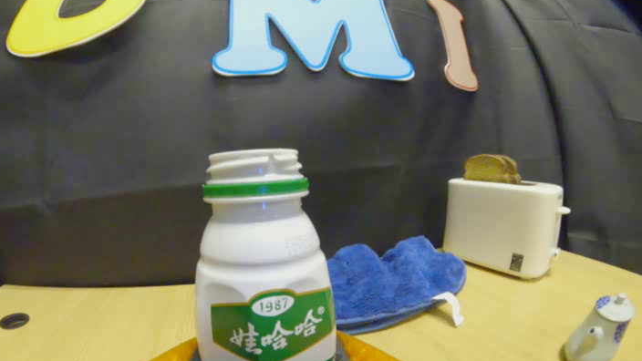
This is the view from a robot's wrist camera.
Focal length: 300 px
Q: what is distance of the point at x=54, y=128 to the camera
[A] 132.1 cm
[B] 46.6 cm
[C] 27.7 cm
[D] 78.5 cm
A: C
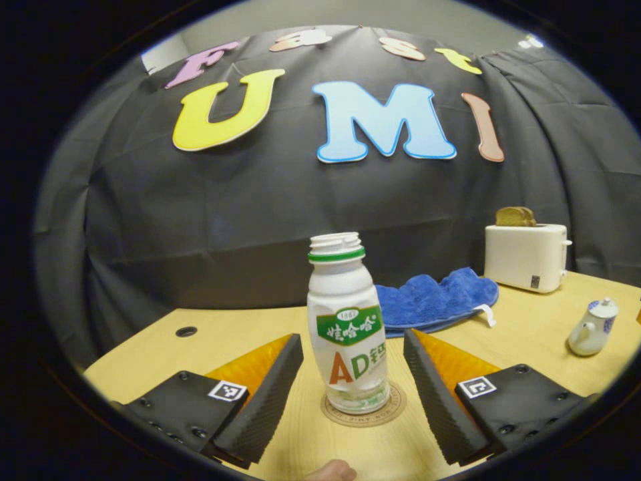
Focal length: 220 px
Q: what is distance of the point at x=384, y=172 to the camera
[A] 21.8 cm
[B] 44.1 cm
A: B
